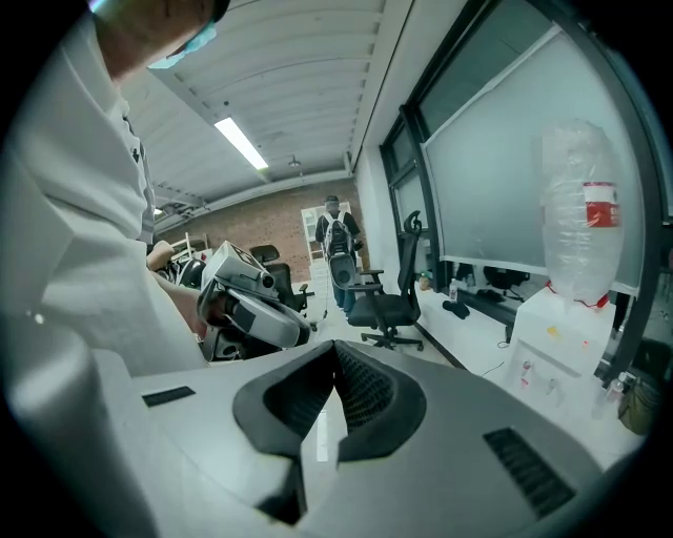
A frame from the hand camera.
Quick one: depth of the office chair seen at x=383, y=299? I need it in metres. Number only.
1.36

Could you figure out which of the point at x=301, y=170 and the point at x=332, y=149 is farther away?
point at x=301, y=170

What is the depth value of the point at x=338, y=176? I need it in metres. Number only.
2.95

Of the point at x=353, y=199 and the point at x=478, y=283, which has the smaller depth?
point at x=478, y=283

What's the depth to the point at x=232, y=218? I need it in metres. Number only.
3.20

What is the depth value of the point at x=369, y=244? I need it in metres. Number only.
3.10

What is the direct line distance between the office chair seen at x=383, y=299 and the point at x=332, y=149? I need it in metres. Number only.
2.71

